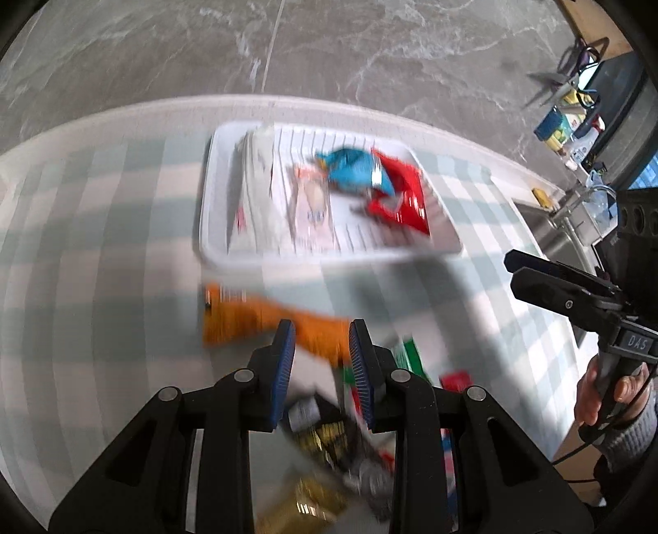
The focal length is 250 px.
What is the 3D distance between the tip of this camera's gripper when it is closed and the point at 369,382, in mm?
59

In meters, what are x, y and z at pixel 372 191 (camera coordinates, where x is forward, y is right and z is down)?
(0.287, 0.059, -0.085)

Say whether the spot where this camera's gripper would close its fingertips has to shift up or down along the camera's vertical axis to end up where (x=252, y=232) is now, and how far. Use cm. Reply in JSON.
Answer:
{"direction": "up", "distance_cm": 6.3}

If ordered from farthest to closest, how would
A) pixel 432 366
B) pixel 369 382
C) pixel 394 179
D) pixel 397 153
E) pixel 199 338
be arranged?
pixel 397 153
pixel 394 179
pixel 432 366
pixel 199 338
pixel 369 382

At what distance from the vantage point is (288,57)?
0.253 metres

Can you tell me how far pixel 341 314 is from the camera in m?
0.238

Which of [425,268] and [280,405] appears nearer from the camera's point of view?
[280,405]

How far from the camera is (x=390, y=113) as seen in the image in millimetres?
378

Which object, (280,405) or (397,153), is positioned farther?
(397,153)

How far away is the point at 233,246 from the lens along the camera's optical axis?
0.701ft

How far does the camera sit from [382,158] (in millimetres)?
320

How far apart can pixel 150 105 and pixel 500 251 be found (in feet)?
1.975

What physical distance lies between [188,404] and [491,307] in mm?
384

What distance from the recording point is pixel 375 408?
0.214 feet

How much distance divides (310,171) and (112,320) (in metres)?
0.278

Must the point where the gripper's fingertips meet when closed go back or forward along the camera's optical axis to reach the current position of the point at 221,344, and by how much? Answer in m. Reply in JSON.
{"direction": "forward", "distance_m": 0.059}

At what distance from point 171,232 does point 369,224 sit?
23.1 cm

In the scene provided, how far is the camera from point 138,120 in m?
0.227

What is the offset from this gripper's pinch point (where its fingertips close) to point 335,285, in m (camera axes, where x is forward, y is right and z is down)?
(0.122, 0.013, -0.013)

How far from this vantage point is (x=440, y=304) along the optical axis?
285 millimetres

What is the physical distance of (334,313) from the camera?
0.771 feet

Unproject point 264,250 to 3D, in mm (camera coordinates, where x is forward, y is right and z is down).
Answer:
(219, -51, -12)

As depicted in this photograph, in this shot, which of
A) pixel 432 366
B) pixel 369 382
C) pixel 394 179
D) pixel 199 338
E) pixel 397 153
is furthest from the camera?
pixel 397 153

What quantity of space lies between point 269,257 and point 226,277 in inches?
2.00

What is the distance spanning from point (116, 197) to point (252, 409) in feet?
0.983

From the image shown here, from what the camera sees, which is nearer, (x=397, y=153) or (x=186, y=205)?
(x=186, y=205)

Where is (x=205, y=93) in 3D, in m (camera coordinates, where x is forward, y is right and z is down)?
(0.254, -0.155, -0.225)
